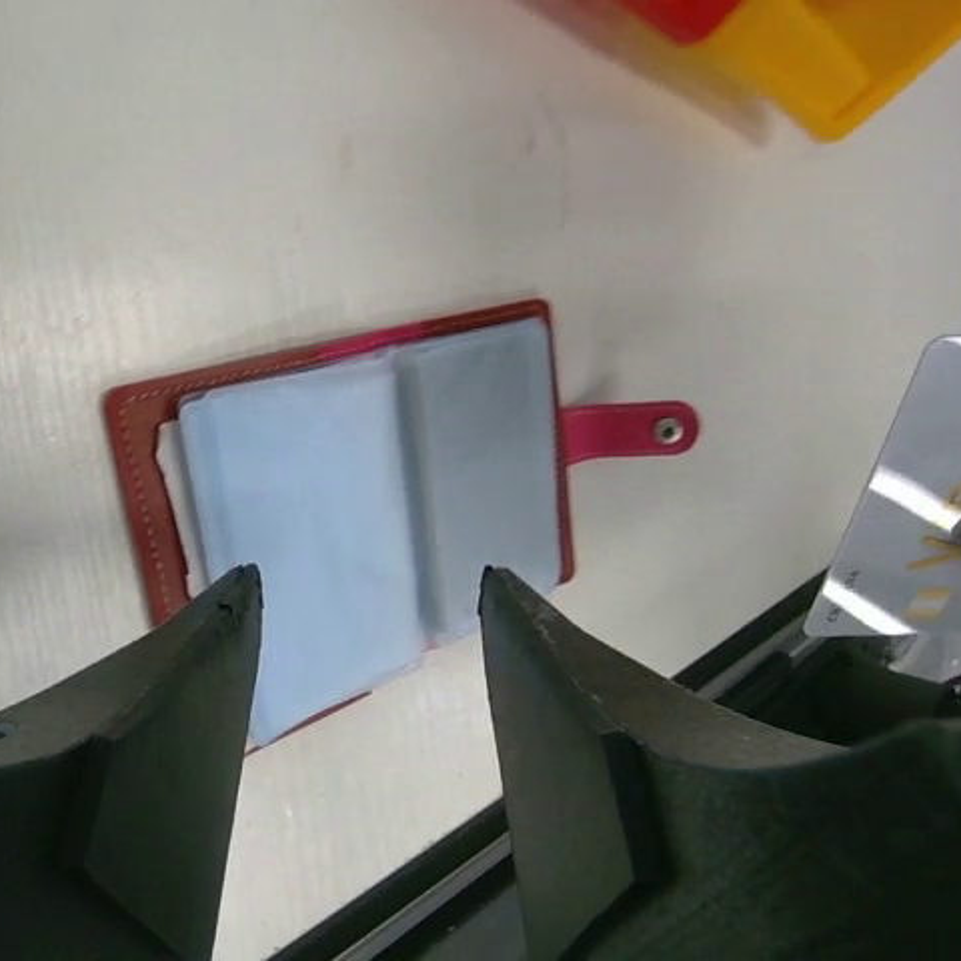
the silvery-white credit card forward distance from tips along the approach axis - 22 mm
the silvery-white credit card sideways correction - right by 130 mm
